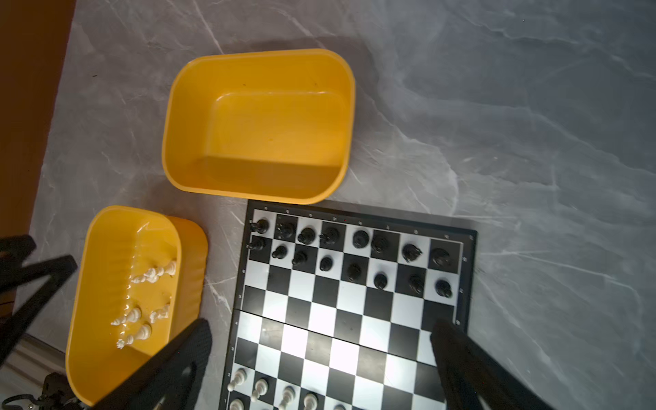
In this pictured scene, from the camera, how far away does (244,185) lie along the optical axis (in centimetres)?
33.5

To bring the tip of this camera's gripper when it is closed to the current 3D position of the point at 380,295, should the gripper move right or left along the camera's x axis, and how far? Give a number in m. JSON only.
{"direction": "right", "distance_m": 0.071}

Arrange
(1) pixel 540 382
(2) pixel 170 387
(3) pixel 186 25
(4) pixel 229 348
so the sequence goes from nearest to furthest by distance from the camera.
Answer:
1. (2) pixel 170 387
2. (1) pixel 540 382
3. (4) pixel 229 348
4. (3) pixel 186 25

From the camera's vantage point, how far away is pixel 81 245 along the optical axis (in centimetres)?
41.3

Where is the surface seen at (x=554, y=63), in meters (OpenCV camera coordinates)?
(0.263, -0.141, 0.259)

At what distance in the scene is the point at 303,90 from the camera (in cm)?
32.0

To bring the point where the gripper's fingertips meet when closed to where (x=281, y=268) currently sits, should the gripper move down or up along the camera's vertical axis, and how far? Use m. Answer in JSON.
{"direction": "down", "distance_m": 0.035}

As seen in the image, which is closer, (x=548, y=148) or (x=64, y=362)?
(x=548, y=148)

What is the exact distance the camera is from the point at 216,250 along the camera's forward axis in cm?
34.5

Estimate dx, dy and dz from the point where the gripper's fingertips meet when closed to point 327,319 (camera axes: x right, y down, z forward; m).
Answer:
(0.009, 0.089, 0.187)

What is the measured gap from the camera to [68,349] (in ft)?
1.027

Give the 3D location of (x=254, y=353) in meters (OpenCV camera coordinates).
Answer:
(-0.085, 0.190, 0.300)

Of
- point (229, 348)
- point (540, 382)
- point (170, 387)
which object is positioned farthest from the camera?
point (229, 348)

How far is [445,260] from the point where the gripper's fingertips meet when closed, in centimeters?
20.9

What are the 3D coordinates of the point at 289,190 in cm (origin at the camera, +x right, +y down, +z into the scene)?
(-4.2, -1.0, 31.8)

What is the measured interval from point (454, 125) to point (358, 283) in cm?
21.2

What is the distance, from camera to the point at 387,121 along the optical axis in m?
0.298

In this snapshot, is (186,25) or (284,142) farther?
(186,25)

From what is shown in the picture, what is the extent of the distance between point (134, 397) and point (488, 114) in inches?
13.89

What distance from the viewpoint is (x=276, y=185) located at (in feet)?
1.060

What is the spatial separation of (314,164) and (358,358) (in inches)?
9.02

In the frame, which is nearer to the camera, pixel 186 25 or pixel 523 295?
pixel 523 295

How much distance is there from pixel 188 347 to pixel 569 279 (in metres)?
0.346

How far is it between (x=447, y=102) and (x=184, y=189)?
13.36 inches

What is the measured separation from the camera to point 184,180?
0.312 m

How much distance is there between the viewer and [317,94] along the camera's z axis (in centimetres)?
31.9

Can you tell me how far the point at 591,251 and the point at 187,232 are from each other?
461mm
